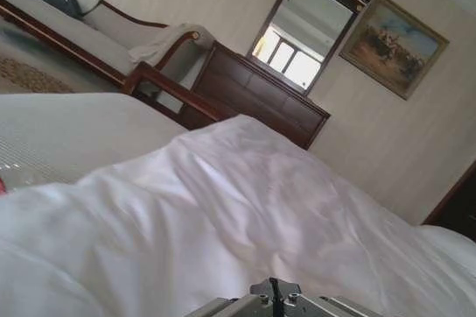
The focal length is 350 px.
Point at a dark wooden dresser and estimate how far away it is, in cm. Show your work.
Position in the image: (233, 83)
Endpoints: (204, 65), (314, 137)
Size in the image = sqrt((314 - 204)^2 + (137 - 65)^2) = 131 px
Real size ≈ 112.3 cm
Distance from the camera = focal length * real size / size in the image = 350 * 112.3 / 131 = 300.0 cm
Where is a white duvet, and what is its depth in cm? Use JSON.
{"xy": [80, 266], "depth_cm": 20.9}
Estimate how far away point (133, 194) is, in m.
0.33
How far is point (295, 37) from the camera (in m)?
3.20
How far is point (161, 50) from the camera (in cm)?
265.9
